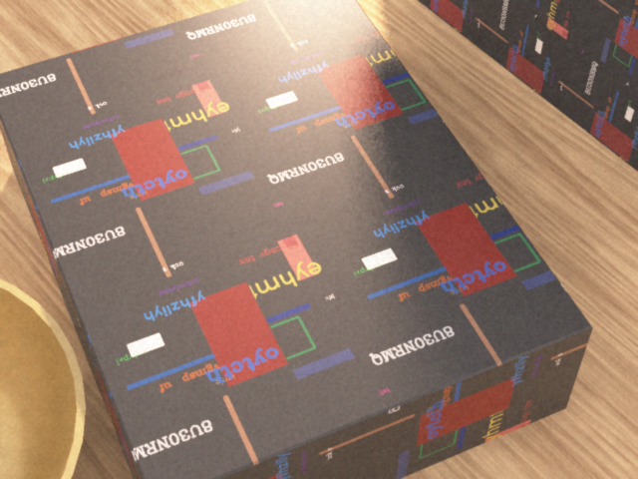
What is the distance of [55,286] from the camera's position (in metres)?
0.491

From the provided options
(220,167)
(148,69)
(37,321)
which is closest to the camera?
(37,321)

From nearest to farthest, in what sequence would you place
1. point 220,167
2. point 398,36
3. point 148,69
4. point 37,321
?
point 37,321, point 220,167, point 148,69, point 398,36

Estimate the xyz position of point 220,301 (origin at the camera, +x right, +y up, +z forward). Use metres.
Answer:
(-0.035, -0.022, 0.415)

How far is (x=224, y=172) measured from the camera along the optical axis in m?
0.454

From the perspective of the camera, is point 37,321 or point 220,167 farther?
point 220,167

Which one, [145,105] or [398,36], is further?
[398,36]

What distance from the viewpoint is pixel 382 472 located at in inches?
16.68

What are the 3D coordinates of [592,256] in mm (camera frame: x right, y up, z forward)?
(119, -8, 501)

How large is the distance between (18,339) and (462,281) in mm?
168

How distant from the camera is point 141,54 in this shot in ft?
1.627

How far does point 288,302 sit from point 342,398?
0.144 ft

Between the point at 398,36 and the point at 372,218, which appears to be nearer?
the point at 372,218

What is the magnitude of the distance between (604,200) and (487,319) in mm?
138

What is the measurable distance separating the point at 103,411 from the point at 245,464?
0.100 metres

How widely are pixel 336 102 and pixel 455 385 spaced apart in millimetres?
140

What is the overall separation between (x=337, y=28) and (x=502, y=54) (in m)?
0.104

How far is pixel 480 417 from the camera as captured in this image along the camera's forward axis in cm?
42.5

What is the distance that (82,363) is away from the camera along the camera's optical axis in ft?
1.534

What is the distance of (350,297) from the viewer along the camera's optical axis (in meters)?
0.417

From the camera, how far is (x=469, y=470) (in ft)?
1.438

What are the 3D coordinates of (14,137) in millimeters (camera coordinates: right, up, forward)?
(-123, 41, 466)

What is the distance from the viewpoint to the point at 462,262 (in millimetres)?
426
